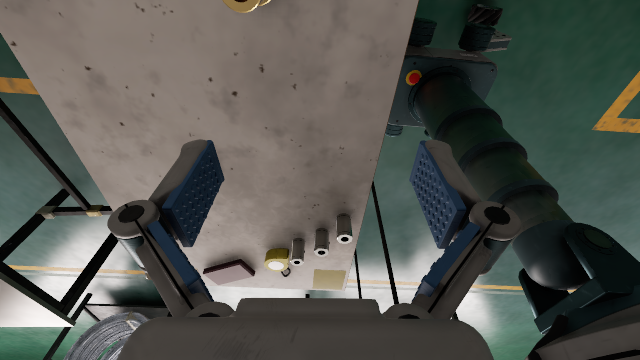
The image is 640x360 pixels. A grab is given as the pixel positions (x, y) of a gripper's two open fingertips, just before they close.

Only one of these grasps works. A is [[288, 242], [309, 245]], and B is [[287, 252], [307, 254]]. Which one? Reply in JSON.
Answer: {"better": "B", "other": "misses"}

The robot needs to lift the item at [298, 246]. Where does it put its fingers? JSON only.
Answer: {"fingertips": [[287, 251], [308, 252]]}

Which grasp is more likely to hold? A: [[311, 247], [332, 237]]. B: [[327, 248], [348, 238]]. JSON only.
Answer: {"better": "A", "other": "slips"}

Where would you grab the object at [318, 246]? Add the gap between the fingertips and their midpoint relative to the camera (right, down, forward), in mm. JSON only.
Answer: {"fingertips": [[310, 241], [333, 242]], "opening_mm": 57, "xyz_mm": [6, 158, 693]}

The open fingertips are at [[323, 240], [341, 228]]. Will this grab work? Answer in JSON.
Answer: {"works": false, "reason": "blocked"}

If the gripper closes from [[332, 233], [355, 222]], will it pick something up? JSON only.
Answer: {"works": true}

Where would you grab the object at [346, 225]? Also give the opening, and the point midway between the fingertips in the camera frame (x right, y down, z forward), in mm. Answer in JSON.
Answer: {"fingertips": [[332, 229], [356, 227]], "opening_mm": 57, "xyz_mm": [58, 116, 654]}

